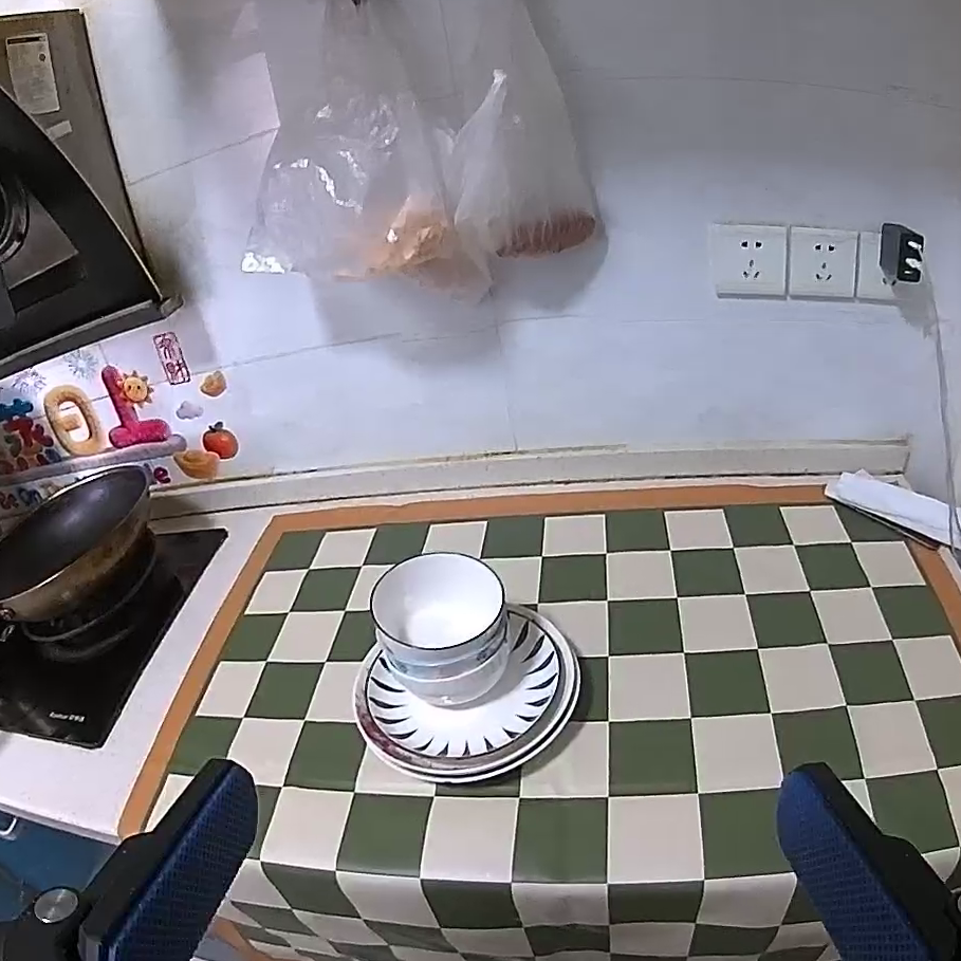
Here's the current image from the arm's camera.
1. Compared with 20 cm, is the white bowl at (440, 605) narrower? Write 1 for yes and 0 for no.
1
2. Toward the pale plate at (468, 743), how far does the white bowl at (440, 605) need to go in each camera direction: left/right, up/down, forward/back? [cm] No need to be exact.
3 cm to the right / 12 cm down / 3 cm back.
